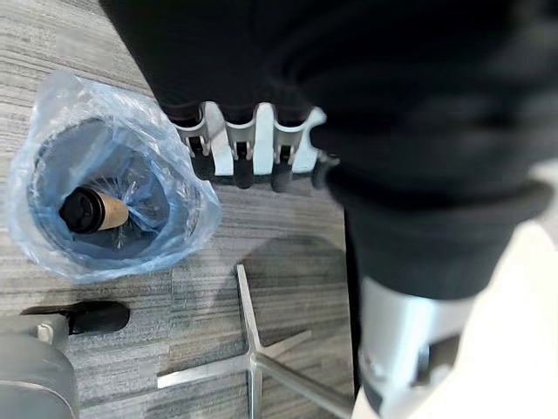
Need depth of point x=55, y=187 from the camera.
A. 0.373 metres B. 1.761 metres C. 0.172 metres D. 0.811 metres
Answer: A. 0.373 metres
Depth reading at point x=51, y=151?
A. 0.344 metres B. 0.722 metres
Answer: A. 0.344 metres
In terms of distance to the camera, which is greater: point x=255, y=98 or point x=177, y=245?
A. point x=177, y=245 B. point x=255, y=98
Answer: A. point x=177, y=245
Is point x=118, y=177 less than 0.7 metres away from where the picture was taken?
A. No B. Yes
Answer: B. Yes
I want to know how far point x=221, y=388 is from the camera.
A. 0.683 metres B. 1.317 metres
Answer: A. 0.683 metres
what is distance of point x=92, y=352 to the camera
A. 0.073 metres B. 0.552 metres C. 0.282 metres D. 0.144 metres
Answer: B. 0.552 metres
